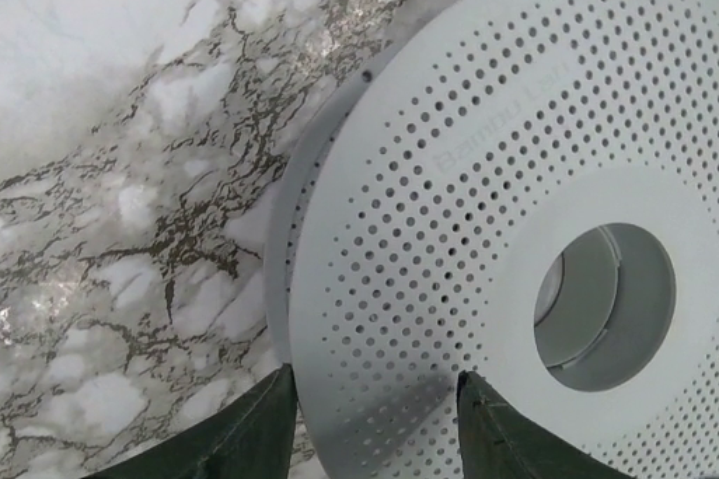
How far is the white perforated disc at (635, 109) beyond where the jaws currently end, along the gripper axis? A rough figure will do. Along where the gripper points, the separation between its tips and the white perforated disc at (635, 109) is 6 cm.
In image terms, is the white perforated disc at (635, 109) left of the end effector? No.
